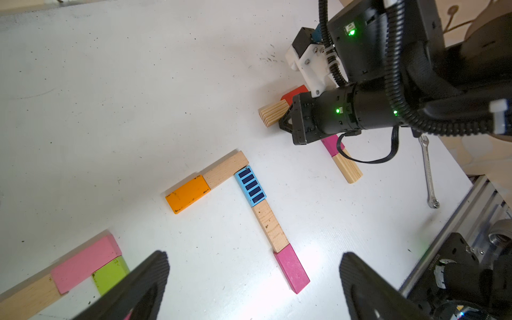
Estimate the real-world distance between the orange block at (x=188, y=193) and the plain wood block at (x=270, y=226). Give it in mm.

132 mm

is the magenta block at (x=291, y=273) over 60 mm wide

no

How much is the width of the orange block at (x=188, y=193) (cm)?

2.9 cm

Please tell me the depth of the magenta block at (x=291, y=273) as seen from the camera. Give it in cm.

26.6 cm

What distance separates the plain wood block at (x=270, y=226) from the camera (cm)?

27.7 cm

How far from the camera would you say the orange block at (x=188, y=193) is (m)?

0.261 m

